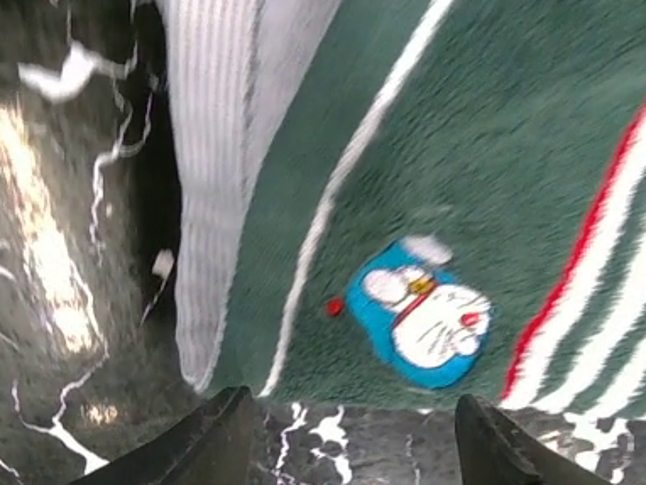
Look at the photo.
(1) How far do I shift left or right to line up with the cloth seen at x=575, y=173? Give it in cm. Leave out the unit. Count right as positive.
Solution: +5.4
(2) For this image, determine the depth of the cloth seen at x=575, y=173. Give it in cm. Leave out the unit.
Solution: 16.3
